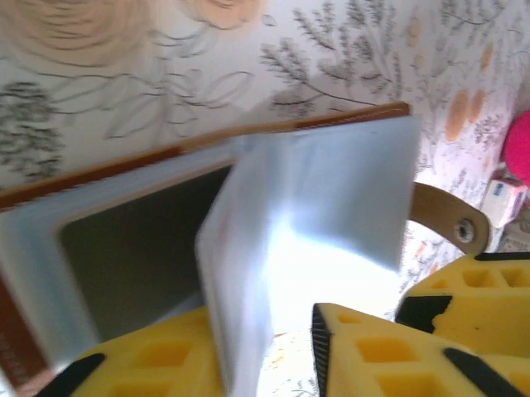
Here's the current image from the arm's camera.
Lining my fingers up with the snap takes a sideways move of 0.09 m to the right.
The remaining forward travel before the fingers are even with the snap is 0.06 m.
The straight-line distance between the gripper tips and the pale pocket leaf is 0.02 m.
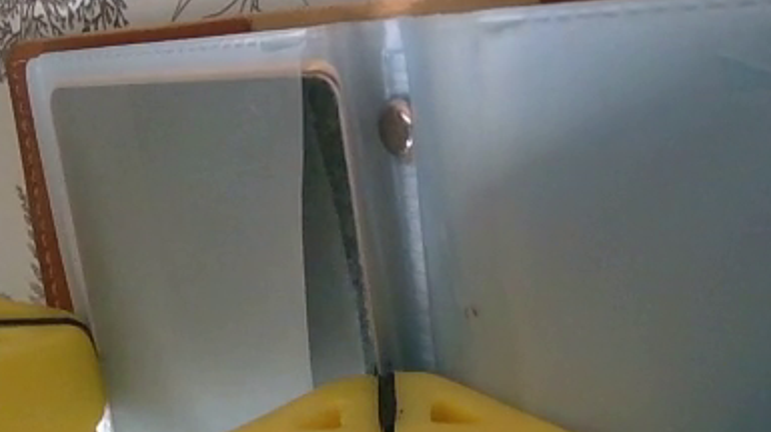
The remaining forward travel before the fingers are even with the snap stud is 0.01 m.
